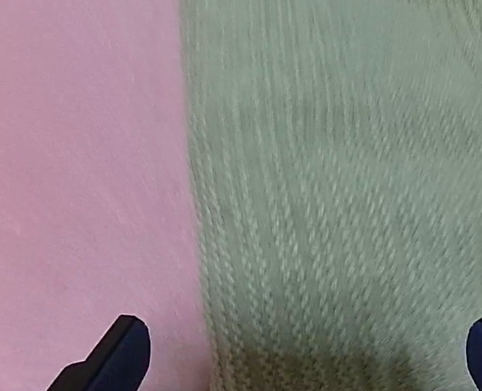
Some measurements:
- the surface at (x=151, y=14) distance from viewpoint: 28 centimeters
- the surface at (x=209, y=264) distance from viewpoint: 19 centimeters
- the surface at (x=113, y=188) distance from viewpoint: 22 centimeters
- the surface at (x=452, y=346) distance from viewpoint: 18 centimeters
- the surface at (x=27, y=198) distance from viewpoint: 21 centimeters
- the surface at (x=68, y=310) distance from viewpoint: 19 centimeters
